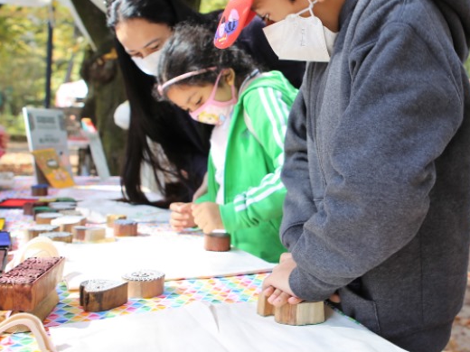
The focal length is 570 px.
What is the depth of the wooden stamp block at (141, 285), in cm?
117.5
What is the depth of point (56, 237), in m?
1.612
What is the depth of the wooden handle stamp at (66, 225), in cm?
177.9
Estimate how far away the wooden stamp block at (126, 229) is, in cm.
179.9
